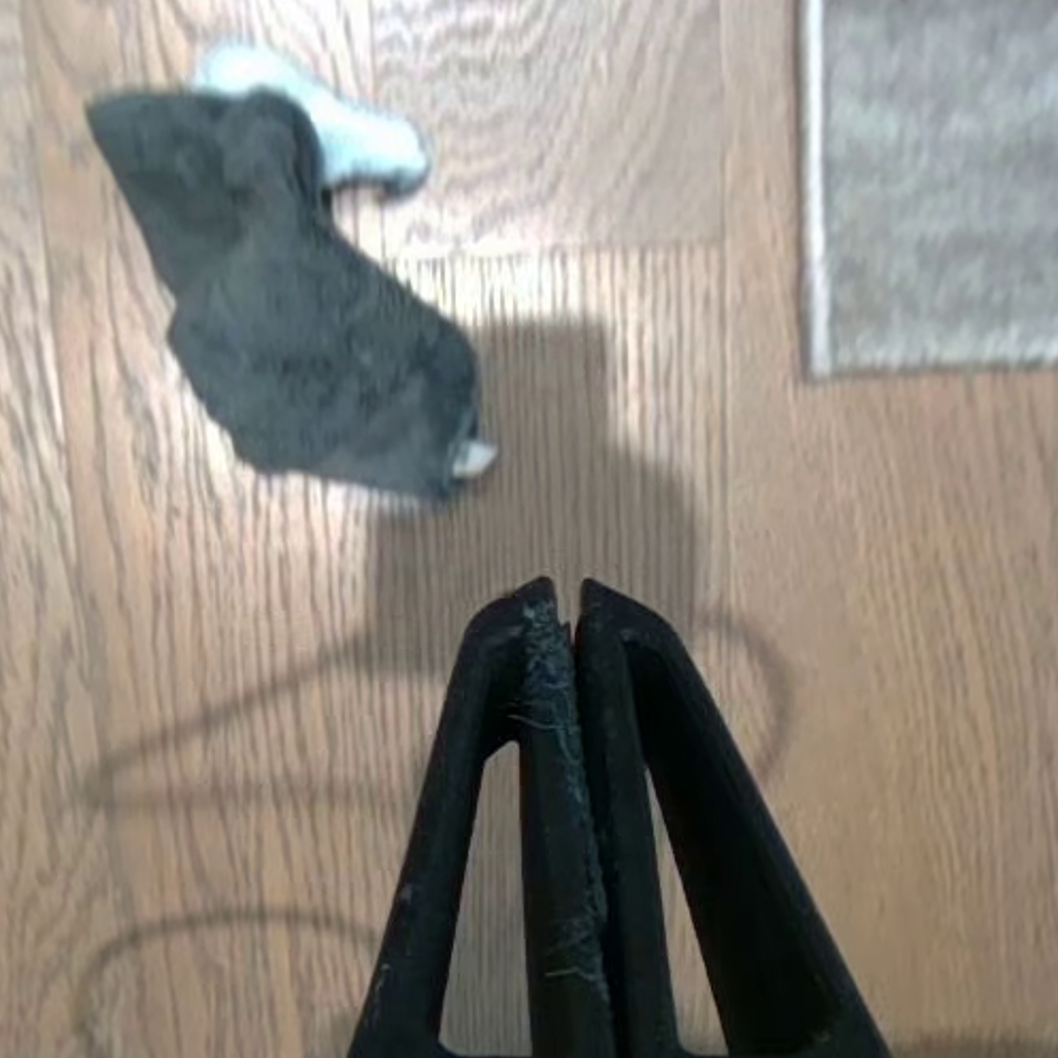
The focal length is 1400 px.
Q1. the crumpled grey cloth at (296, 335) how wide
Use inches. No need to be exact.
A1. roughly 3 in

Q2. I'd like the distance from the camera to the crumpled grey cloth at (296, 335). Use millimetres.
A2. It's roughly 450 mm from the lens.

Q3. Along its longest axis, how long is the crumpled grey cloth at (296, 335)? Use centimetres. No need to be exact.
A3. Roughly 17 cm.

